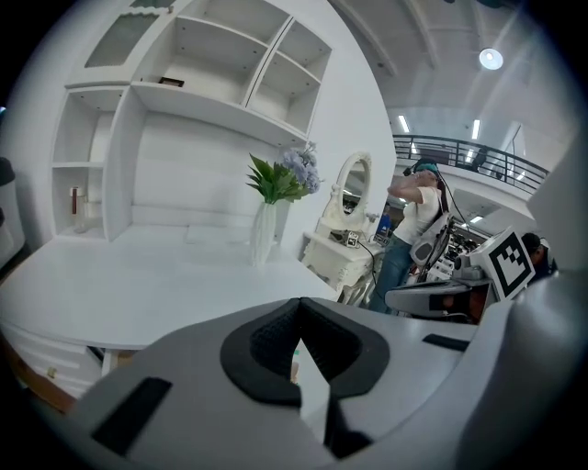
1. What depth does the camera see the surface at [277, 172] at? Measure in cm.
34.8 centimeters
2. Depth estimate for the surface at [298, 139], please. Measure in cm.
53.8 centimeters
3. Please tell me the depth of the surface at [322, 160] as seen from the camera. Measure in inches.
36.9 inches
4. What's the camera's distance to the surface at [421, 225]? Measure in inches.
30.5 inches
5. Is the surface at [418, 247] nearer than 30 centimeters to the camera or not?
No
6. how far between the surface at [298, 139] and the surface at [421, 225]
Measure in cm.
97.0 centimeters
